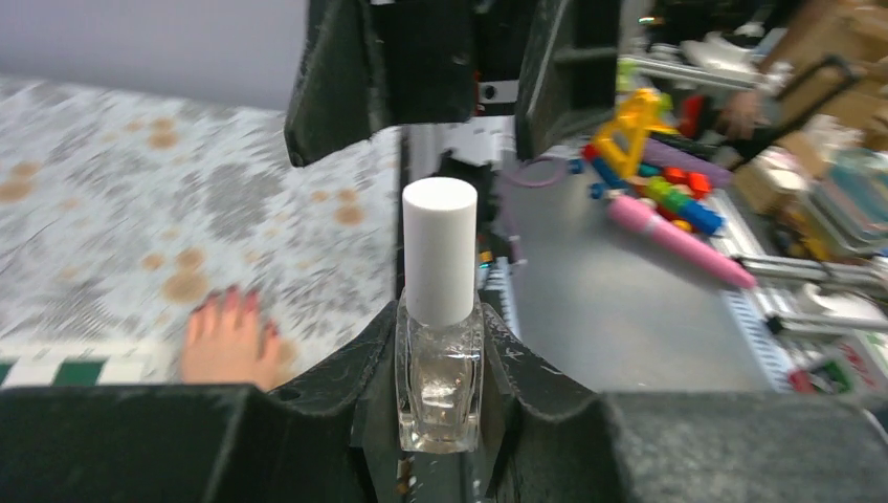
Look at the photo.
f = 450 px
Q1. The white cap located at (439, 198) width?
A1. I'd say 16 millimetres.

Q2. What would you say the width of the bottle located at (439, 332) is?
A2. Maybe 22 millimetres.

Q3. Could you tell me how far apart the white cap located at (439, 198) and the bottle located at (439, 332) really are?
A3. Close to 33 millimetres.

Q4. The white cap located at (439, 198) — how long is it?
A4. Around 34 millimetres long.

